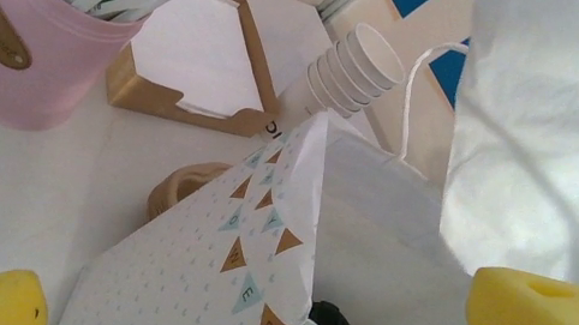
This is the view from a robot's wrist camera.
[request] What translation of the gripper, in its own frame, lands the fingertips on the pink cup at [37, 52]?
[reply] You'd move 0.159 m to the left, 0.035 m down and 0.263 m forward.
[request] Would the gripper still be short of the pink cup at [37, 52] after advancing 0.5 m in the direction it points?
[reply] No
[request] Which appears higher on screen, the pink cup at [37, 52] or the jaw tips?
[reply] In the photo, the pink cup at [37, 52] appears higher than the jaw tips.
